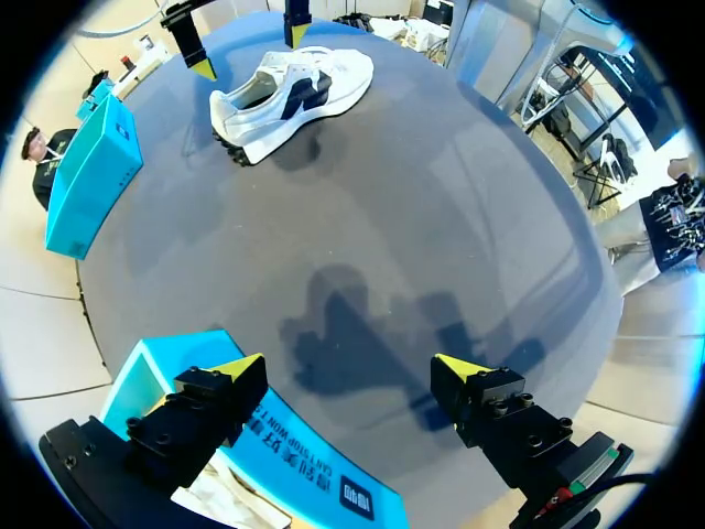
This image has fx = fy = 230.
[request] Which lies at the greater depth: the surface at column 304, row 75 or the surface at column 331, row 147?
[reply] The surface at column 331, row 147
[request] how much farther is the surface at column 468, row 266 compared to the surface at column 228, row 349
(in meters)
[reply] 0.039 m
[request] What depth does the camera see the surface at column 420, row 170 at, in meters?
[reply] 0.298 m
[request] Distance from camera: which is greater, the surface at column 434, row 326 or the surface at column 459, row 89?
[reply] The surface at column 459, row 89
